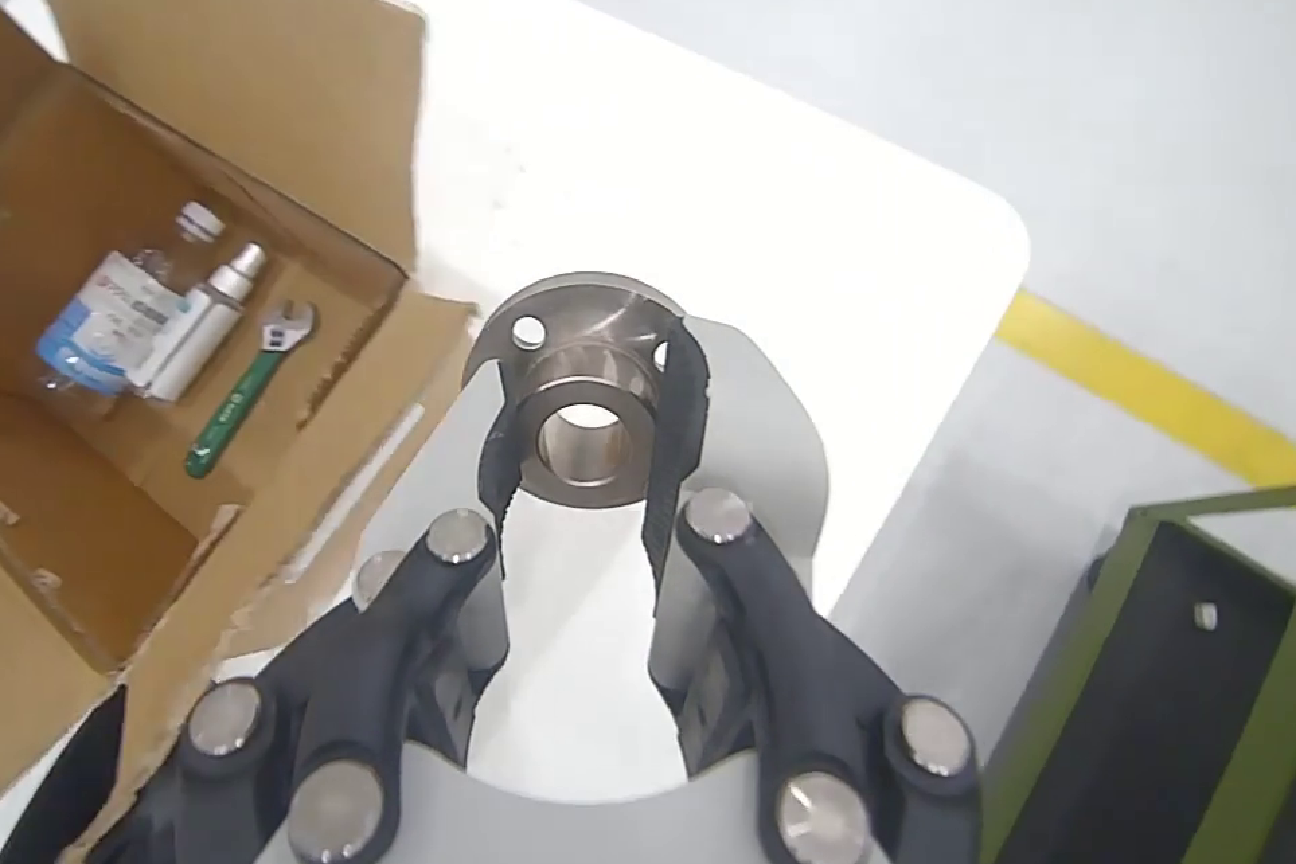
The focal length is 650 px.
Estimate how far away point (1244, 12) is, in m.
1.14
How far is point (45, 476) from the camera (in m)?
0.40
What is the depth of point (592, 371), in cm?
12.2
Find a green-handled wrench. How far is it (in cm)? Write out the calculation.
Pixel: (287, 324)
Endpoints: (184, 467), (304, 303)
Apparent size = √((304 - 184)² + (467 - 303)²) = 203 px
True size ≈ 14.9 cm
Depth = focal length · true size / apparent size = 650 · 14.9 / 203 = 47.7 cm
